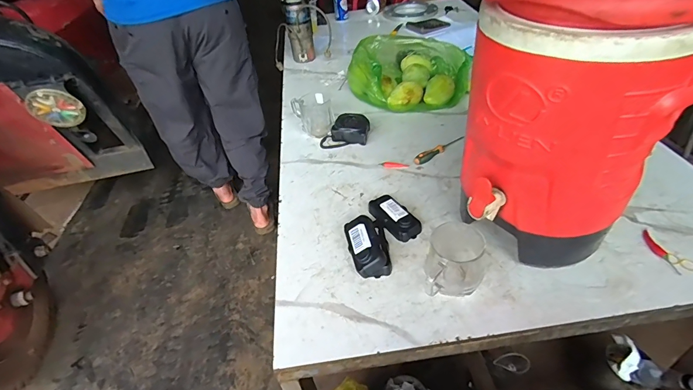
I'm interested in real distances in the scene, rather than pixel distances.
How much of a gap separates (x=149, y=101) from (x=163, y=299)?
2.232 ft

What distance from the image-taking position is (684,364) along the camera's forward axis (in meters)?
0.718

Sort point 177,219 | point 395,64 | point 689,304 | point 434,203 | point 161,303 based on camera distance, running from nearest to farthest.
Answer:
point 689,304, point 434,203, point 395,64, point 161,303, point 177,219

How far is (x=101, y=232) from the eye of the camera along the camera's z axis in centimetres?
157.4

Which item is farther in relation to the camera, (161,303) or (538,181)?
(161,303)

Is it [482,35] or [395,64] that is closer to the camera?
[482,35]

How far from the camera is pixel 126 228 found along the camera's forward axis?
5.155ft

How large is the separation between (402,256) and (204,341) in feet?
2.830

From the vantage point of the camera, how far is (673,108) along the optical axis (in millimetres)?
374

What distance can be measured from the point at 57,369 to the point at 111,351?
15.3 centimetres

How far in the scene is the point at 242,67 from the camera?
1186 millimetres

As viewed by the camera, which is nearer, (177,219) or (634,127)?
(634,127)

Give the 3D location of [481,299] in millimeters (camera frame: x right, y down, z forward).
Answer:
(195, 150, 533)

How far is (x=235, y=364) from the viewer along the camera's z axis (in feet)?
3.636

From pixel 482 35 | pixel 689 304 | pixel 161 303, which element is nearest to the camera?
pixel 482 35

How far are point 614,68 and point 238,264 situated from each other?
1288mm

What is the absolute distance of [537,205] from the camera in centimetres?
48.0

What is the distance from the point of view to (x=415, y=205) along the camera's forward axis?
0.690 m

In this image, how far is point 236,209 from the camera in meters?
1.625

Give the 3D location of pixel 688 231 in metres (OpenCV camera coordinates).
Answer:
(0.524, 0.056, 0.568)

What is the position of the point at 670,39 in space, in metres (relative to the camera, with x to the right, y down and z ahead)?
(0.284, -0.136, 0.326)

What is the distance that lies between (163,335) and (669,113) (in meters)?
1.343

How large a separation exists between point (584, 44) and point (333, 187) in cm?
49.7
